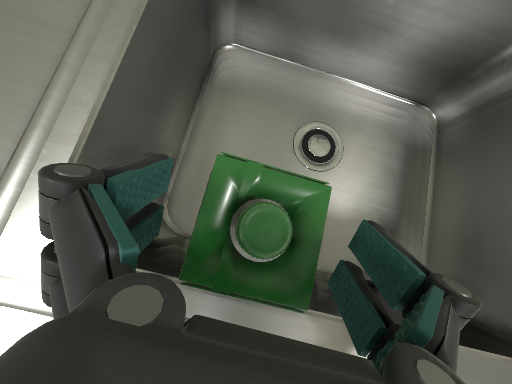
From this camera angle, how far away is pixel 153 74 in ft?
0.712

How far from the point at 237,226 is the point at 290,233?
2.4cm

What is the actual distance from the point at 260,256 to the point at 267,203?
0.94 inches

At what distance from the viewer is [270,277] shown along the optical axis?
10.6 cm

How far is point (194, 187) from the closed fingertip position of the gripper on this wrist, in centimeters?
22.5

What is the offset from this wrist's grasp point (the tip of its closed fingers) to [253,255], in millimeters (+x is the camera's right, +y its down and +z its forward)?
(-2, 7, -34)

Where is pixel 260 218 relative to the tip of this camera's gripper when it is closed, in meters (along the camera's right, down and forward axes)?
(0.001, -0.009, -0.032)

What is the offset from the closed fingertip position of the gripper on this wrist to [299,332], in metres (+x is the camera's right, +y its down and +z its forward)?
(0.030, 0.079, 0.022)

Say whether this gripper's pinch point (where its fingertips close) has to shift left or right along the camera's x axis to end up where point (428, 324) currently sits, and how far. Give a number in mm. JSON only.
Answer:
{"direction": "right", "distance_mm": 44}

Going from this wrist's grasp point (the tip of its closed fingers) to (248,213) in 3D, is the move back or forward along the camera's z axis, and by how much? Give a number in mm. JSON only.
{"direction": "back", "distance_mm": 32}

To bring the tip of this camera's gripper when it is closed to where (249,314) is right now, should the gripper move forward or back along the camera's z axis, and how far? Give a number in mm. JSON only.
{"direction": "forward", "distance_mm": 20}

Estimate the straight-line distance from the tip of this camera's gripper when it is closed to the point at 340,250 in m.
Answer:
0.262

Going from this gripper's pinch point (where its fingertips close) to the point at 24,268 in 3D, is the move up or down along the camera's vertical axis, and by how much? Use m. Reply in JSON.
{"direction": "down", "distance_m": 0.029}

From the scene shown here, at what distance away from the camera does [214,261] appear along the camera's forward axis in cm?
10.4

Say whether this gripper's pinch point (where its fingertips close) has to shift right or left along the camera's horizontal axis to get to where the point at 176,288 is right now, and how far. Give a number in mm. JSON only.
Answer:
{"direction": "left", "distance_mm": 16}

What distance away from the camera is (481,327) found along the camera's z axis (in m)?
0.237

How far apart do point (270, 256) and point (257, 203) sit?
24 mm

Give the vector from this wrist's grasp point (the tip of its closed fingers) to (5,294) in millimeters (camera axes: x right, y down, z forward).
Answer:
(-157, 43, 4)

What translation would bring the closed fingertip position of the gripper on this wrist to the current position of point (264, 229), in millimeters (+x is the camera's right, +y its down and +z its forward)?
(3, -4, -32)

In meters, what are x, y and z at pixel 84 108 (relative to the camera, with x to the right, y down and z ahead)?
(-0.128, -0.062, 0.158)
